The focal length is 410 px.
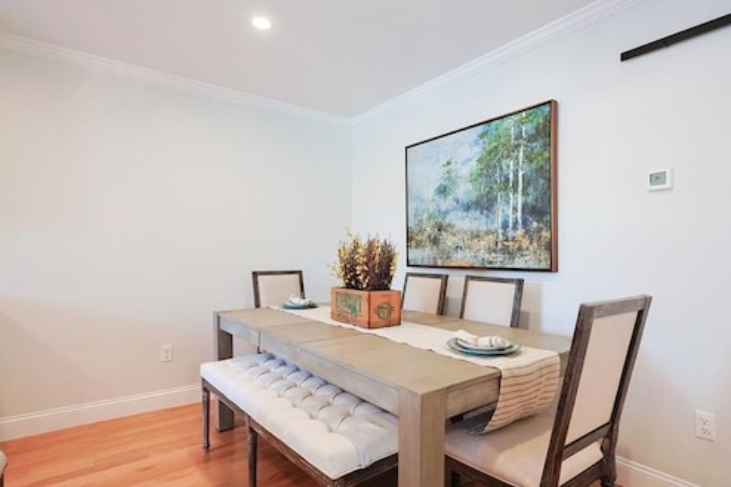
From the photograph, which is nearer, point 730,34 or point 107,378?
point 730,34

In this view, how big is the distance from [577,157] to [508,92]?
0.66m

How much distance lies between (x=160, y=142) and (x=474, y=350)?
8.89 feet

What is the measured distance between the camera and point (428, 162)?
3144mm

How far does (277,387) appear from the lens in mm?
1932

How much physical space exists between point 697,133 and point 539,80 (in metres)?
0.91

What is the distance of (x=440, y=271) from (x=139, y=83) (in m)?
2.51

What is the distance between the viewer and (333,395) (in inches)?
71.1

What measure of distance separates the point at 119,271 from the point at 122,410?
0.96 meters

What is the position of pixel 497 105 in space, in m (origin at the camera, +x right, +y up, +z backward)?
(0.85, 0.87, -2.64)

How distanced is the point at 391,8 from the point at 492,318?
5.80 feet

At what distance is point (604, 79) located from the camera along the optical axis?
2.10 metres

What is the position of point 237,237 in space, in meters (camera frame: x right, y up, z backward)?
(-1.02, 0.04, -3.40)

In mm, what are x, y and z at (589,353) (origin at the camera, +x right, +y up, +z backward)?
(618, -302, -1092)

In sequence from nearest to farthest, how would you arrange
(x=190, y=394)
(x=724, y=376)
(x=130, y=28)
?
(x=724, y=376) → (x=130, y=28) → (x=190, y=394)

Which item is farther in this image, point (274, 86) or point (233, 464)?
point (274, 86)

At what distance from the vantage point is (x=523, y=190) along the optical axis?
2423 millimetres

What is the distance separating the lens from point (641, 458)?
1874 millimetres

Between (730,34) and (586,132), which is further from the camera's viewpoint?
(586,132)

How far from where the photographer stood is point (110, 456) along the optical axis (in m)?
2.32

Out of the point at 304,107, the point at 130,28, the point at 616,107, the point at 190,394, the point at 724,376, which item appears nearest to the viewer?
the point at 724,376

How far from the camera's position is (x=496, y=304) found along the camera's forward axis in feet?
7.67

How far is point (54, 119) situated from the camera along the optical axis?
109 inches
